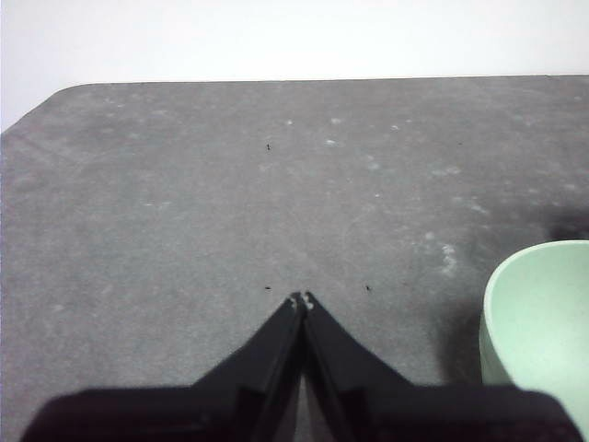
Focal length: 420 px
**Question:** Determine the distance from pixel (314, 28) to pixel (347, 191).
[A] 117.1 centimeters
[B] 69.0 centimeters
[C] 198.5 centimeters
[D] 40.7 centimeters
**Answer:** D

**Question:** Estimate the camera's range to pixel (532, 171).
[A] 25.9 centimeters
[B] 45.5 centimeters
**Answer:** B

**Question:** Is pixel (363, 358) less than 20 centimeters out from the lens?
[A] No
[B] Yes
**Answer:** B

